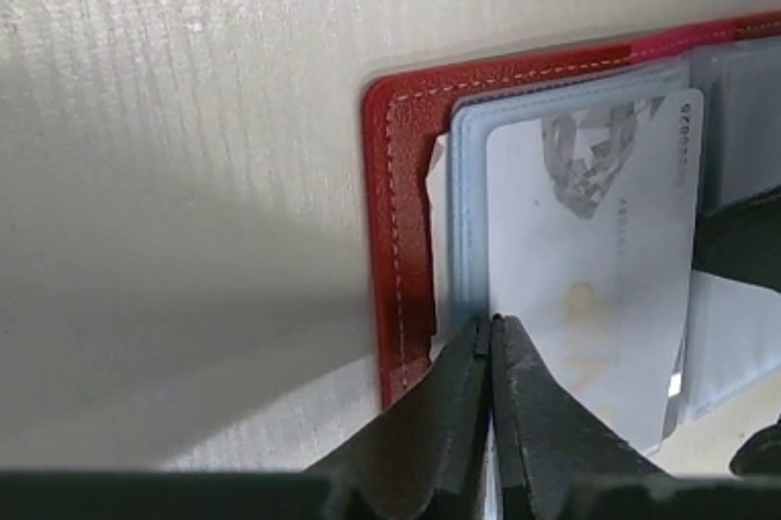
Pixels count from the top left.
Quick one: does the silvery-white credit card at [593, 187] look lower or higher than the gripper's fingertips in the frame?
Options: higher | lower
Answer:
higher
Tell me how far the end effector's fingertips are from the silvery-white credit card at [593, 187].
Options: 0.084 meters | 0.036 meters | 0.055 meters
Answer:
0.036 meters
